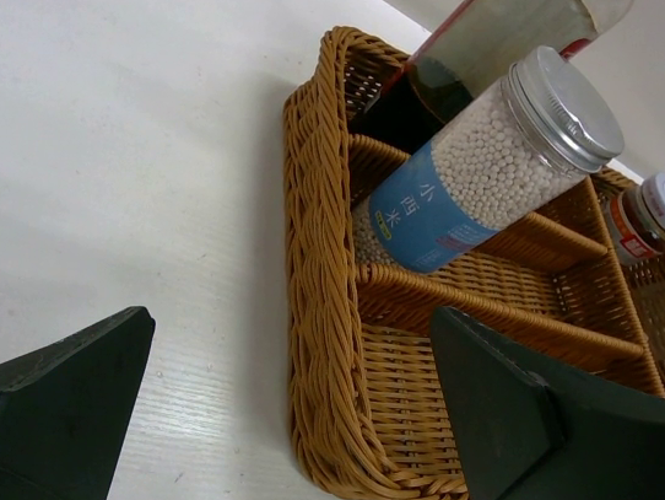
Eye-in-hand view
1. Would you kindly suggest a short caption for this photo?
Jar of small white balls in a divided woven basket
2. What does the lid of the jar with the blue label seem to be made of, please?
Silver-coloured metal
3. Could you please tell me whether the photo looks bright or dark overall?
Fairly bright
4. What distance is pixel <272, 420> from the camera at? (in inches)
9.2 inches
